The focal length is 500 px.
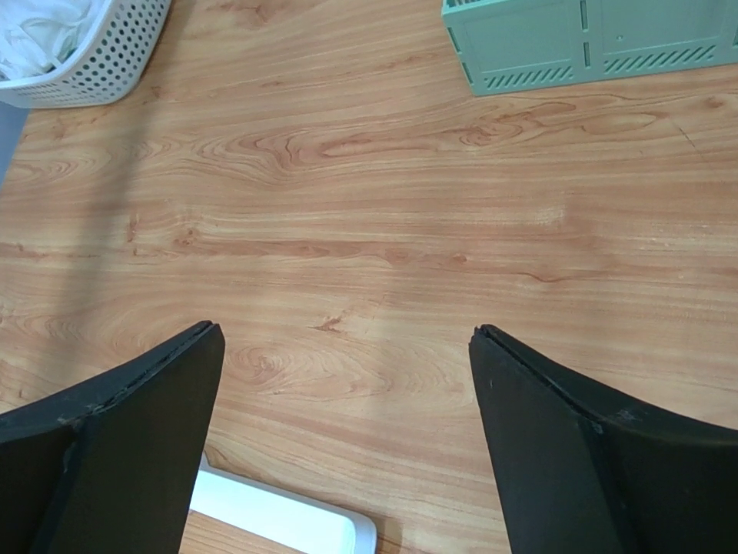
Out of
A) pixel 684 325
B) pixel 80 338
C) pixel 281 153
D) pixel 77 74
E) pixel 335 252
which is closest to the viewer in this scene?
pixel 684 325

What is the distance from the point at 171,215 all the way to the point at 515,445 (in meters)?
0.473

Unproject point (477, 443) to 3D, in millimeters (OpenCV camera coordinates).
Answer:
(68, 105, 315)

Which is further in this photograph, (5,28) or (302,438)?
(5,28)

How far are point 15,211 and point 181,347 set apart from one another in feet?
2.282

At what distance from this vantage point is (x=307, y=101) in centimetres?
47.1

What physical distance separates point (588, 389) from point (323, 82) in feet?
1.431

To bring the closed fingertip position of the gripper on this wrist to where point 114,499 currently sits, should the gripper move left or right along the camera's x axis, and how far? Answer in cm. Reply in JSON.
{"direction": "left", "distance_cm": 3.6}

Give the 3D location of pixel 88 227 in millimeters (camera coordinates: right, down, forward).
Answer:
(-331, -58, 564)

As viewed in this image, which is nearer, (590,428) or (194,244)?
(590,428)

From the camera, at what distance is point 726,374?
0.274 meters

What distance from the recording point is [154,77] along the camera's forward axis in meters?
0.597

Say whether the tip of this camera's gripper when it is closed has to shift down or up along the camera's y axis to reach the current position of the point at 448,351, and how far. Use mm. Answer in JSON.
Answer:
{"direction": "down", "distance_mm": 34}

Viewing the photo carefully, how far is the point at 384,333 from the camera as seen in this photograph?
0.365 m

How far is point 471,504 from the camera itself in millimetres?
306

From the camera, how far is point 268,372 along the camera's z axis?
398 mm

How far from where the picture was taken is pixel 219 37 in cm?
56.2

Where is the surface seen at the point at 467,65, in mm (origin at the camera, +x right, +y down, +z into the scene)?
(70, -152, 359)

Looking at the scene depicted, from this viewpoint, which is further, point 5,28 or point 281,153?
point 5,28

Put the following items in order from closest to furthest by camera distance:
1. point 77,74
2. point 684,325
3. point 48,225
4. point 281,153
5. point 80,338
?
point 684,325
point 281,153
point 80,338
point 77,74
point 48,225

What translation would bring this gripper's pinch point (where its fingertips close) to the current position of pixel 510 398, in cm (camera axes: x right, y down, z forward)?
(4.0, 1.1, -3.7)

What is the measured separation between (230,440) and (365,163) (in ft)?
0.830

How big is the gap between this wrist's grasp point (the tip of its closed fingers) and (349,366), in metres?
0.226

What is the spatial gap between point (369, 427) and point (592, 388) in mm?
271

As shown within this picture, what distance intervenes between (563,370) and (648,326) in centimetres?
22.8

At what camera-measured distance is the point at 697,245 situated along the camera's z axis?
11.73 inches

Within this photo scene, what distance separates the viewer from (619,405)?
86mm
